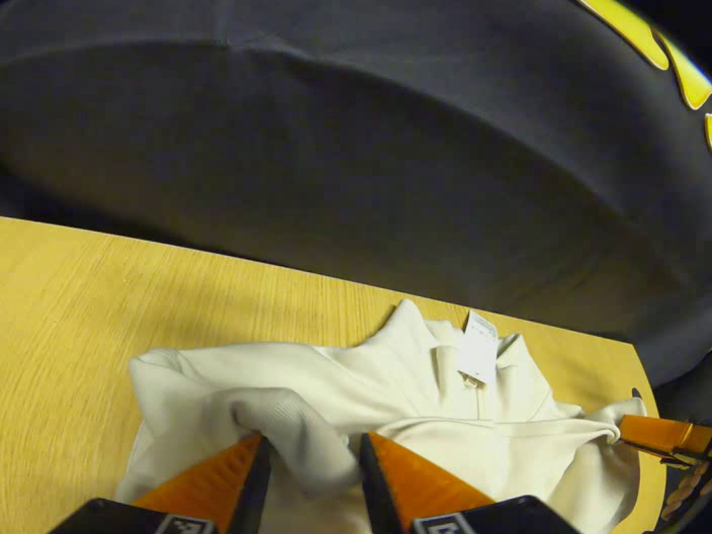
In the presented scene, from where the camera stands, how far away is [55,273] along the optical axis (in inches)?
6.20

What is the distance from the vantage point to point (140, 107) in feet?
0.520

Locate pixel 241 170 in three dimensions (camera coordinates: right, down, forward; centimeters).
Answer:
(-7.7, -7.8, 20.7)

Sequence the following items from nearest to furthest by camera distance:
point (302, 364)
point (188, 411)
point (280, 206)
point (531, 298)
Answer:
point (188, 411) < point (302, 364) < point (280, 206) < point (531, 298)

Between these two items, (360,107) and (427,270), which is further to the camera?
(427,270)

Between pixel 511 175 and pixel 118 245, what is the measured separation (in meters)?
0.309

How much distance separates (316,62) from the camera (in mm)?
158

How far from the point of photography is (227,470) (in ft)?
0.278

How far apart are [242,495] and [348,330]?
0.168 metres

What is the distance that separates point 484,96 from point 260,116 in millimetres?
147

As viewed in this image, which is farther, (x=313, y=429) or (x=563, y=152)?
(x=563, y=152)

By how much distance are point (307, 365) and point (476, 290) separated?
211mm

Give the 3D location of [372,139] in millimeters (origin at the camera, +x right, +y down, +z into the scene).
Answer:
(13, -96, 199)

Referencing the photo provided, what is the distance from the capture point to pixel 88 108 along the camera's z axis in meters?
0.146

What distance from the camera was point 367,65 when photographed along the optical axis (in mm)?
162

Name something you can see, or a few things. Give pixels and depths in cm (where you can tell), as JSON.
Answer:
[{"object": "wooden table", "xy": [61, 338]}, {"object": "cream garment", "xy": [485, 429], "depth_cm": 18.7}]

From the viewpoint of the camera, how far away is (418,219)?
248 mm

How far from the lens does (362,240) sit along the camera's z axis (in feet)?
0.850
